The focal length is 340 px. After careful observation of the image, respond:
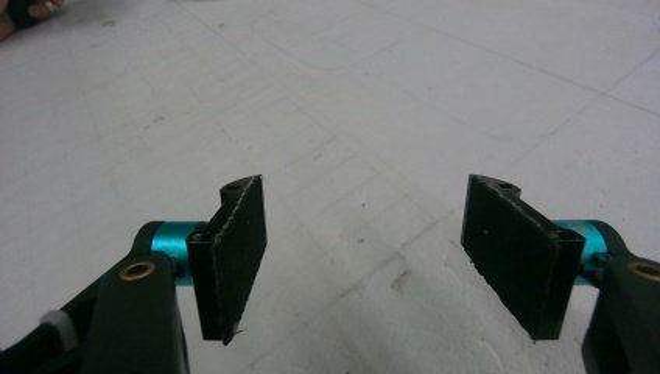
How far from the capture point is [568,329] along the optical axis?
4.65 inches

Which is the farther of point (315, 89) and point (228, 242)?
point (315, 89)

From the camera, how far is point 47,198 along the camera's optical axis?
201mm

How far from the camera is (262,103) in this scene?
234 mm

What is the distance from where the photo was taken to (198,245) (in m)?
0.067

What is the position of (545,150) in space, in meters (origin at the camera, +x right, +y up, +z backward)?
(0.111, 0.019, -0.172)

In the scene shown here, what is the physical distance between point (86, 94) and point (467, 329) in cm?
32.5

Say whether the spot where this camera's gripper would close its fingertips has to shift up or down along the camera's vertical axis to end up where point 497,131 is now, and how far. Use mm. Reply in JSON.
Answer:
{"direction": "up", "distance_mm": 37}

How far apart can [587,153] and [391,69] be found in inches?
5.11

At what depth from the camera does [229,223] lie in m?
0.075

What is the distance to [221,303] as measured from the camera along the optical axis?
69mm

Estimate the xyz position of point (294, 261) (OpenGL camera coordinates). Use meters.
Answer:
(-0.015, -0.033, -0.151)

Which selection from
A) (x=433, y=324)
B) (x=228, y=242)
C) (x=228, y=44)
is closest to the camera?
(x=228, y=242)

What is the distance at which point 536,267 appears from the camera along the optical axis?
0.072 m

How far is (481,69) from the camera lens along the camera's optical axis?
0.740ft

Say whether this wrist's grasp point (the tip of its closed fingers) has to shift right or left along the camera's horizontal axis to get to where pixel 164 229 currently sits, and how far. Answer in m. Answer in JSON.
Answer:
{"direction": "left", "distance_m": 0.047}

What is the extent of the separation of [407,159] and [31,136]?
0.893 feet

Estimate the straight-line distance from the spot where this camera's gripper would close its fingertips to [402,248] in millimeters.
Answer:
46

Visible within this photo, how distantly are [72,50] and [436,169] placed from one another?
38.6cm

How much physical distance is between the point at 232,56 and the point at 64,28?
26.8 cm

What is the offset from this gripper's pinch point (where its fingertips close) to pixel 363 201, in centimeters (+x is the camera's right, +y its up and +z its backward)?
(0.8, -0.1, -5.4)

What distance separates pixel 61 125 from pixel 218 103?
12.4 centimetres

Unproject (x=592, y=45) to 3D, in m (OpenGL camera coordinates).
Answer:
(0.177, 0.095, -0.226)

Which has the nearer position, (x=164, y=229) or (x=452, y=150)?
(x=164, y=229)

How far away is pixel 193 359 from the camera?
5.06 inches

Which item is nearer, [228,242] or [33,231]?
[228,242]

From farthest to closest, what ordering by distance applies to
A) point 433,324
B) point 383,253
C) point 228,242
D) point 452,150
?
point 452,150 > point 383,253 > point 433,324 > point 228,242
